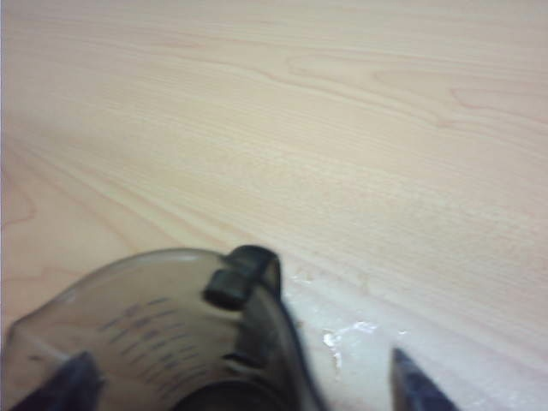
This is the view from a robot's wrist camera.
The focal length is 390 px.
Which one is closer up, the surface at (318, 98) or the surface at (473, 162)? the surface at (473, 162)
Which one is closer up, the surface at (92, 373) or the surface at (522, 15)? the surface at (92, 373)
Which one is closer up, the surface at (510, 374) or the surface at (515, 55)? the surface at (510, 374)
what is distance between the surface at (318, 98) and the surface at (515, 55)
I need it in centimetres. about 13.1 centimetres
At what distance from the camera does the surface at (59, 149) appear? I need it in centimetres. about 23.8 centimetres
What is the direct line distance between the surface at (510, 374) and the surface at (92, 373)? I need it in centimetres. about 11.8 centimetres
